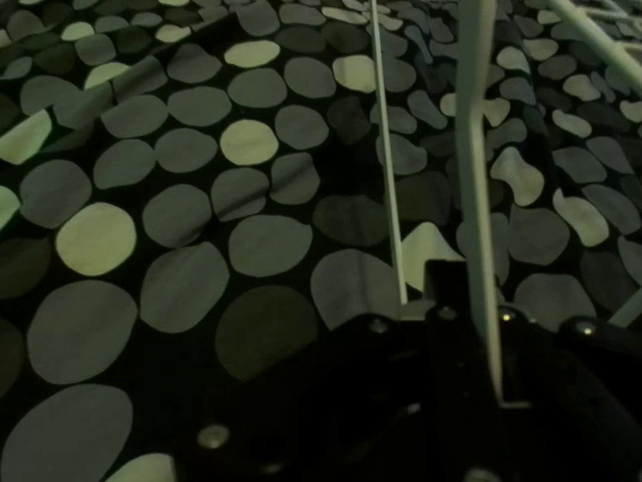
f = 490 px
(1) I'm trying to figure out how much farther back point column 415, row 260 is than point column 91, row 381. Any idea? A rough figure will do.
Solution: 0.04 metres
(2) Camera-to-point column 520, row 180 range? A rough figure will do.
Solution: 0.37 metres
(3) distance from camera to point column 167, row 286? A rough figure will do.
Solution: 0.27 metres
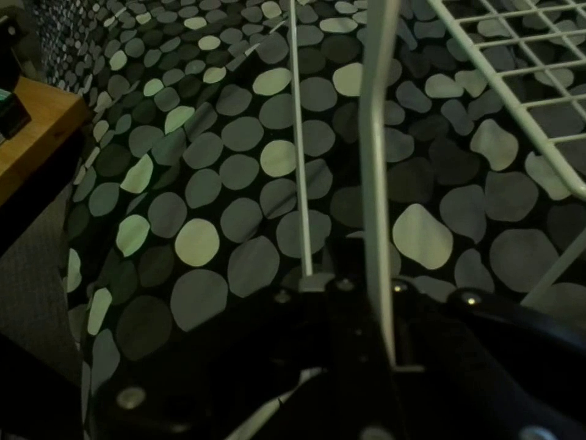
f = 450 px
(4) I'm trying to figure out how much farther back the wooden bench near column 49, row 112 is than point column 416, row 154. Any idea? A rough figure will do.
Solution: 0.08 metres
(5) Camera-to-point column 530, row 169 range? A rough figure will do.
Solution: 0.42 metres
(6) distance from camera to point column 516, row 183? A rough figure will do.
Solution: 0.41 metres
